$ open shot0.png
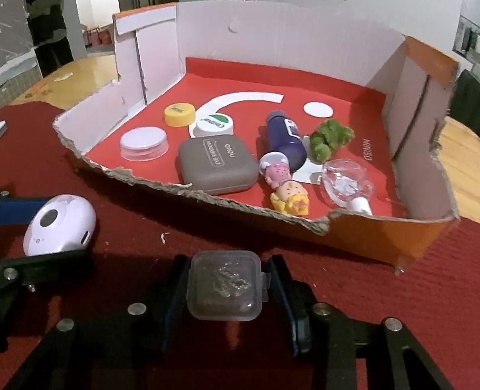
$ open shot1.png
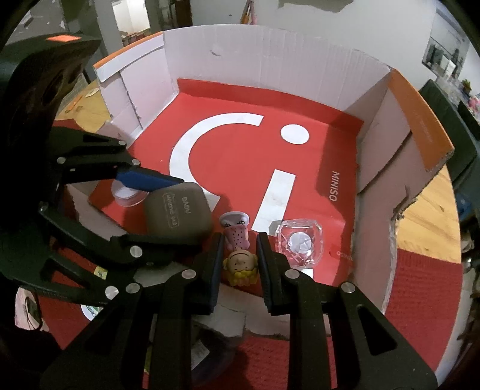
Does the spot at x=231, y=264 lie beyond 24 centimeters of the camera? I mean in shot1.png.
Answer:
No.
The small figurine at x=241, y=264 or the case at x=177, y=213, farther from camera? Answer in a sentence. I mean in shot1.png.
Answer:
Comparing the small figurine at x=241, y=264 with the case at x=177, y=213, the object at greater depth is the case.
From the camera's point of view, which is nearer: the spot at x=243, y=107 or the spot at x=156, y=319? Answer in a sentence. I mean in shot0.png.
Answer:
Looking at the spot at x=243, y=107 and the spot at x=156, y=319, what sits nearer the lens is the spot at x=156, y=319.
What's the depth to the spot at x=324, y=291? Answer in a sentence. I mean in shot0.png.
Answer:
Along the camera's viewing axis, the spot at x=324, y=291 is 12.2 centimeters out.
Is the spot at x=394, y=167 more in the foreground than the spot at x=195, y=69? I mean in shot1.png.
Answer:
Yes.
